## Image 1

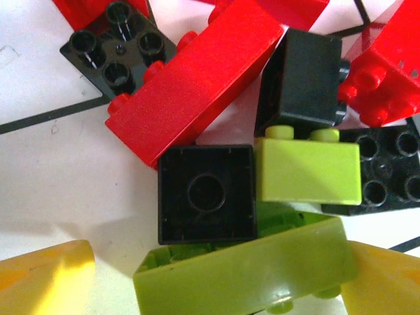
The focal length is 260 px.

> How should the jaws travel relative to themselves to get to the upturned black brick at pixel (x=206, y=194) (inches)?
left by 0.1, up by 0.9, forward by 0.1
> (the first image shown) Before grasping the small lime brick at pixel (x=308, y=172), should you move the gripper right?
Yes.
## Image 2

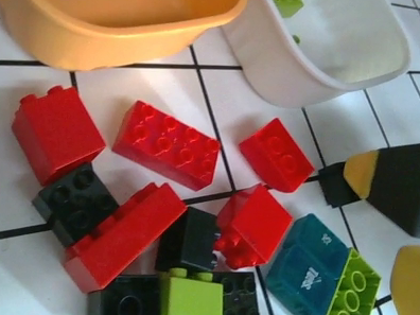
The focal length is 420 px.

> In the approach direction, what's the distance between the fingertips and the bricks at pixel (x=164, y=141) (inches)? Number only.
6.0
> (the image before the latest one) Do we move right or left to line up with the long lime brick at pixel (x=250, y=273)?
right
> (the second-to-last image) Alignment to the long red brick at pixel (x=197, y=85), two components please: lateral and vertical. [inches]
left by 0.2, up by 2.2
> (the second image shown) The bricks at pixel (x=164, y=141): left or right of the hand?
left
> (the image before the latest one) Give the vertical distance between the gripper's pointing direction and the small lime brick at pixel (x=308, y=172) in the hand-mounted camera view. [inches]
up by 1.3
